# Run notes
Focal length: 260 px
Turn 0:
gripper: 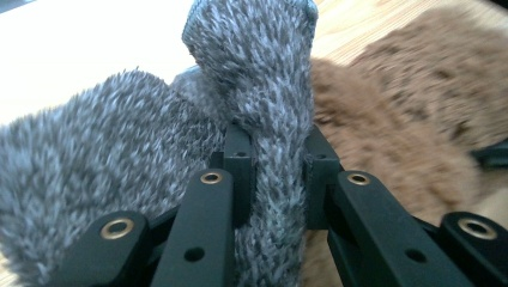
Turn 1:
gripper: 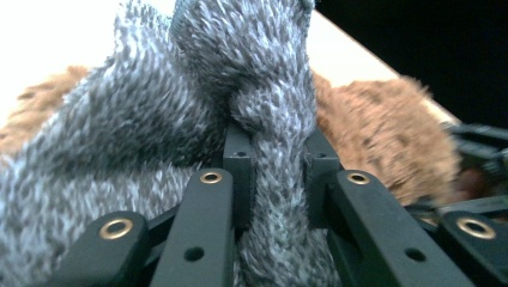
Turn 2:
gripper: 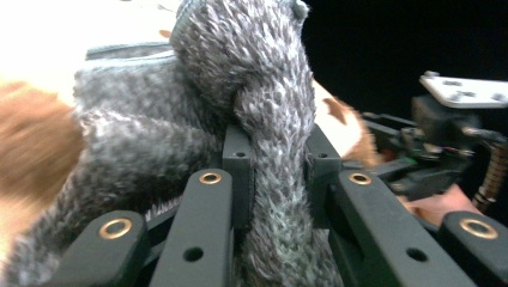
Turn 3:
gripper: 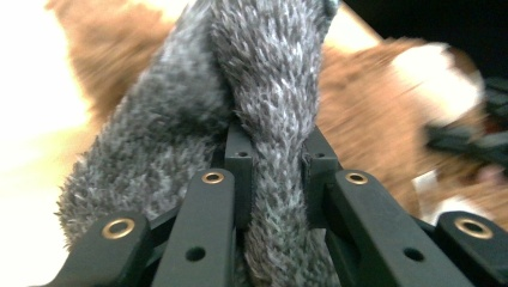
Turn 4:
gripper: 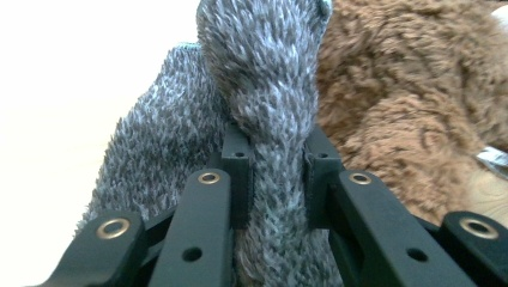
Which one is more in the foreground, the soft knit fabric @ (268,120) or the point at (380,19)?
The soft knit fabric @ (268,120)
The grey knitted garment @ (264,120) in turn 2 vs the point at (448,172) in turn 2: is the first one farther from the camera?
Nope
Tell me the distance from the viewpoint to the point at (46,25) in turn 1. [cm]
29.3 centimetres
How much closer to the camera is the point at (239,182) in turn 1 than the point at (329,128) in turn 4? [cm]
11.3 centimetres
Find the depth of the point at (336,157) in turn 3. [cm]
8.3 centimetres
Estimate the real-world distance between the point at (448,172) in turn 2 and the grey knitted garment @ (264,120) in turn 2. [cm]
22.6 centimetres
